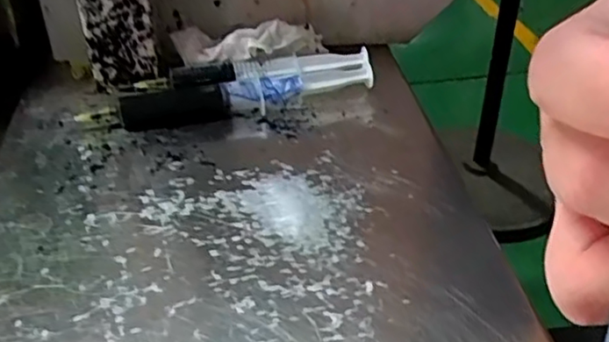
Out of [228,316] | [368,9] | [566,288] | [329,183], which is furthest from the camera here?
[368,9]

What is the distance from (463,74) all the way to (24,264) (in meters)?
2.248

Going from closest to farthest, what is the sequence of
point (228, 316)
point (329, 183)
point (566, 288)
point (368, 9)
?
point (566, 288)
point (228, 316)
point (329, 183)
point (368, 9)

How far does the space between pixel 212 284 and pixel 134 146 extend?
116 millimetres

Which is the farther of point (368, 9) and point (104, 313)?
point (368, 9)

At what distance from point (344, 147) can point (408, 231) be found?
2.82 inches

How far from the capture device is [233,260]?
0.277 meters

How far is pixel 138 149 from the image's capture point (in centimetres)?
34.5

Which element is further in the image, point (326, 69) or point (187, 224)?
point (326, 69)

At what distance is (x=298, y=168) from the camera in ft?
1.090

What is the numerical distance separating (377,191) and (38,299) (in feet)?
0.520

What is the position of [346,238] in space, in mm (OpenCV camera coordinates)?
(19, 30, 288)

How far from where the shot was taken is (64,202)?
12.22 inches

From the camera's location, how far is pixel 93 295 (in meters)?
0.260

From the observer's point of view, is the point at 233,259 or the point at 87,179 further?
the point at 87,179

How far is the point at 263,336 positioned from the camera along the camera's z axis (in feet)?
0.800

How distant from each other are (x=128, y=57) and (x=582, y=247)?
30.2 cm

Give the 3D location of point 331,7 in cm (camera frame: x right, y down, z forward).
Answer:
(1.8, -11.0, 43.4)

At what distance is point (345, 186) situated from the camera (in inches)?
12.50

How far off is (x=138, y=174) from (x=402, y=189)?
0.435 ft

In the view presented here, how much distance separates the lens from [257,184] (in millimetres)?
319

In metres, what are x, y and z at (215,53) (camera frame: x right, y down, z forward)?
(-0.055, -0.072, 0.397)

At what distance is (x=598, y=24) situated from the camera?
16.3cm
